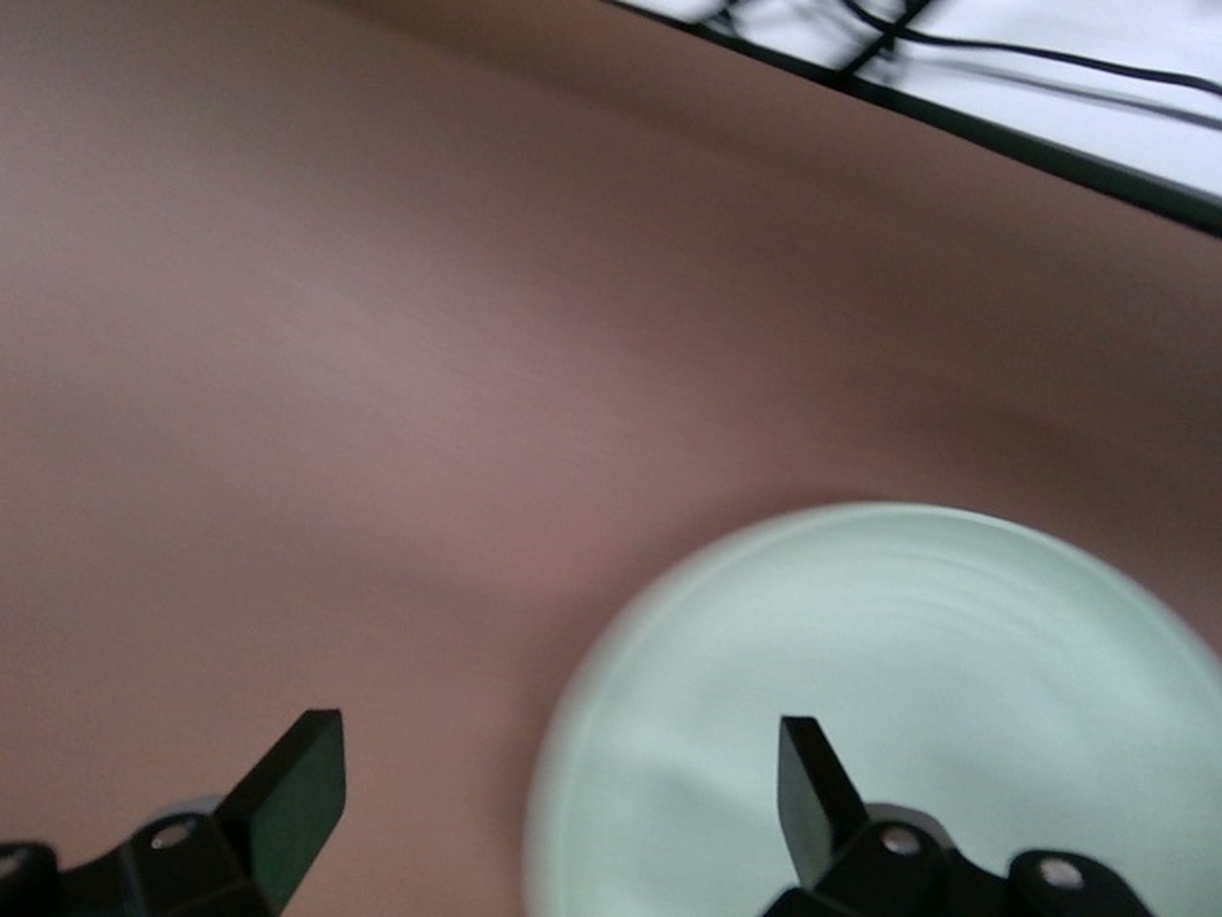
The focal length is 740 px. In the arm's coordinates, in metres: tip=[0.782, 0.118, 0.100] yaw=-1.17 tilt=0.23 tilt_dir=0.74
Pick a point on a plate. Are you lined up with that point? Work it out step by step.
Plate: pixel (999, 686)
Going straight down, the gripper lands at: (599, 669)
Offset right in the image ≈ 0.133 m
Offset up in the image ≈ -0.010 m
Image right, in the arm's axes = (cos(yaw), sin(yaw)) = (cos(-1.17), sin(-1.17)) = (0.390, -0.921)
Image up, in the arm's axes = (-sin(yaw), cos(yaw)) = (0.921, 0.390)
Move = offset right · image right + offset up · image up = 0.133 · (0.390, -0.921) + (-0.010) · (0.921, 0.390) = (0.043, -0.126) m
Target = tip + move = (0.782, 0.118) + (0.043, -0.126) = (0.825, -0.008) m
Length of the move = √(0.043² + (-0.126)²) = 0.133 m
Lined up (within 0.02 m)? 0.133 ≥ 0.02, so no
